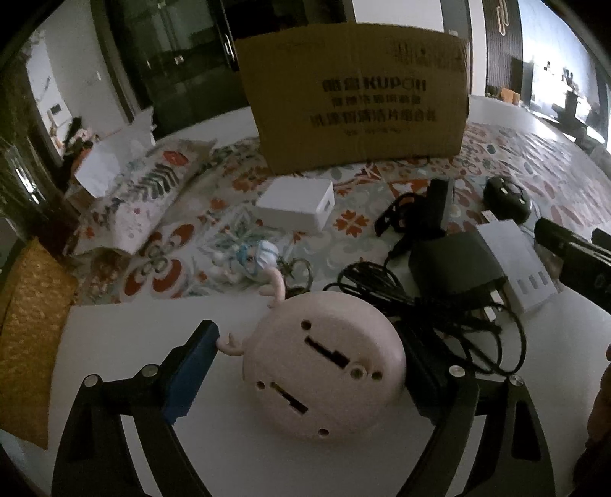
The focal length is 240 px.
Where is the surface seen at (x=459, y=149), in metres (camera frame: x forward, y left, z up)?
(0.209, -0.184, 0.130)

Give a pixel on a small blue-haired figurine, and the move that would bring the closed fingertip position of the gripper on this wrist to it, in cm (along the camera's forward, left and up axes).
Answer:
(252, 260), offset (1.4, 3.1, 3.4)

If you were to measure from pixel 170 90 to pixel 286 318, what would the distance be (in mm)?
1785

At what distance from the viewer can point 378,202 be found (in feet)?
0.631

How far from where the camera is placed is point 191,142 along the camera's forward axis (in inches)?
10.88

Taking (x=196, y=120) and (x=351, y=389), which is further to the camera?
(x=196, y=120)

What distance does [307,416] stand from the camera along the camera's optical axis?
7.1 centimetres

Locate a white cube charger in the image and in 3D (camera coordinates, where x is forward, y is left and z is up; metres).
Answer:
(296, 208), at (0.170, 0.005, 0.038)

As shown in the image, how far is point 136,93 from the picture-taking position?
100.2 centimetres

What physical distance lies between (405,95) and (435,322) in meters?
0.200

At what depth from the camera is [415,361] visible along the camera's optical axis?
7.4 cm

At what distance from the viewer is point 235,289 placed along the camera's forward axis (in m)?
0.162

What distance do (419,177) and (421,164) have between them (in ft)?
0.093

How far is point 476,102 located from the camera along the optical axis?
406 millimetres

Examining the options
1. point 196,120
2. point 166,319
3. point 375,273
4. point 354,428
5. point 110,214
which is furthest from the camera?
point 196,120

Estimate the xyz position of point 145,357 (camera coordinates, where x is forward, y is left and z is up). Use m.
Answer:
(0.137, 0.119, -0.073)

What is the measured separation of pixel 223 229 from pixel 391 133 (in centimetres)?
19.1

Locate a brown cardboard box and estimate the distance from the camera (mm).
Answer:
[355,99], 174 mm

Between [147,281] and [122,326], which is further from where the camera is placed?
[147,281]

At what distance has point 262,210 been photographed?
0.598 feet
